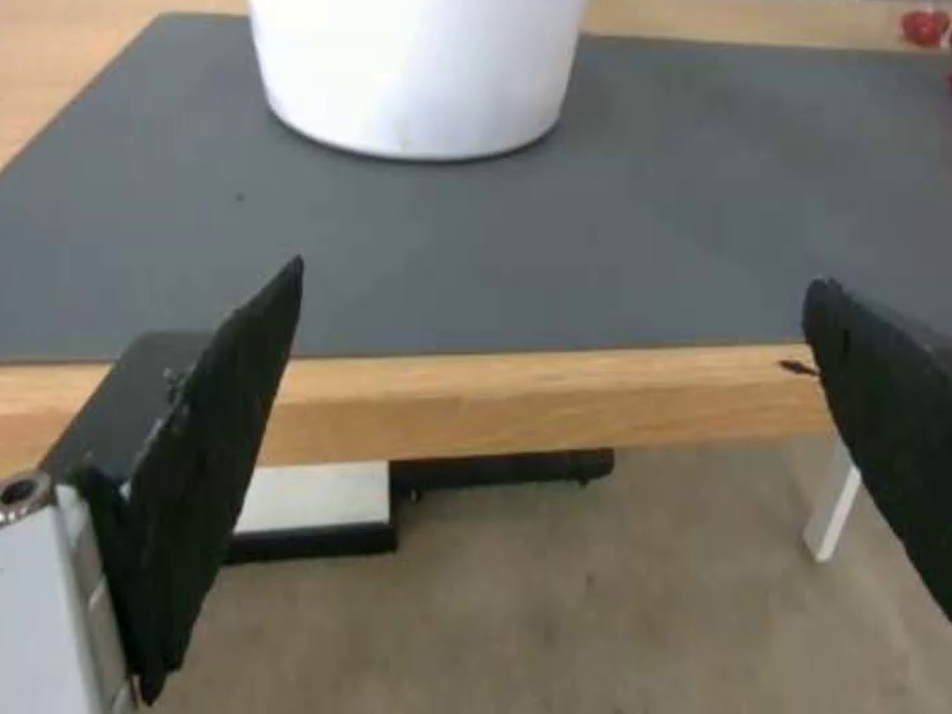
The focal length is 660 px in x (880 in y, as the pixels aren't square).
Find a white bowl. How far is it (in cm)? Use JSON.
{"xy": [417, 6], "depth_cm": 31.4}
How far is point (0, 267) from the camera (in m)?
0.246
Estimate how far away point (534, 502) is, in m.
1.236
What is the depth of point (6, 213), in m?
0.273
